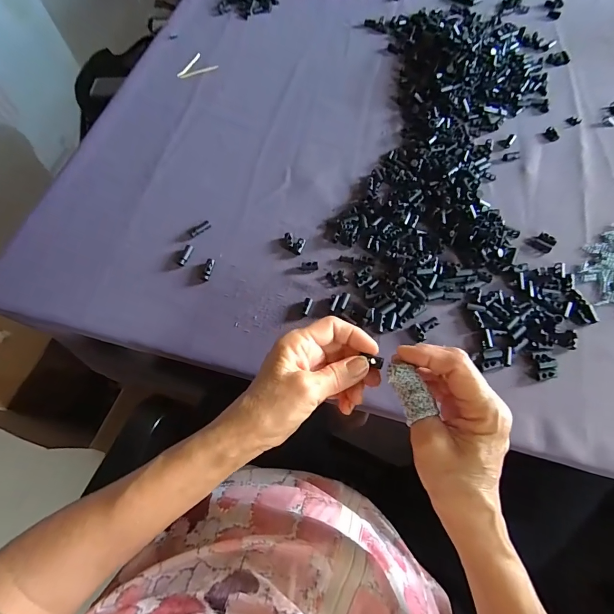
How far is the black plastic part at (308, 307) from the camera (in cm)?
36.0
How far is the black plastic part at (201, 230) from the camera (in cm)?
40.1
